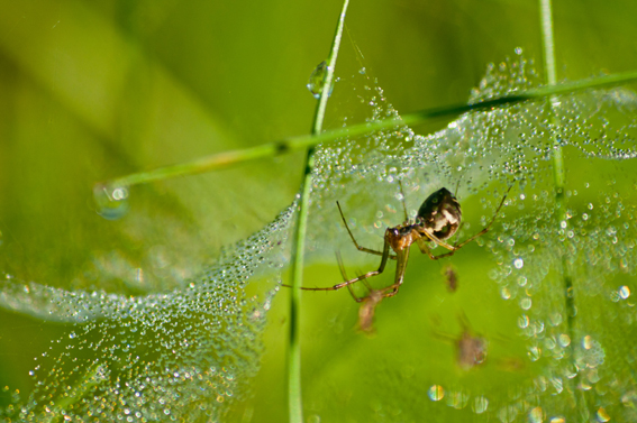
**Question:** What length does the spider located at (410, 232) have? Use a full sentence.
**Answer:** The estimated length of the spider located at (410, 232) is 1.5cm.

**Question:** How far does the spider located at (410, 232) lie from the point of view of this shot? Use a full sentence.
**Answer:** The camera's distance to the spider located at (410, 232) comes out to 3.6cm.

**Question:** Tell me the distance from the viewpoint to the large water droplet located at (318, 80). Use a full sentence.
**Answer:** The range from the camera to the large water droplet located at (318, 80) is 2.9cm.

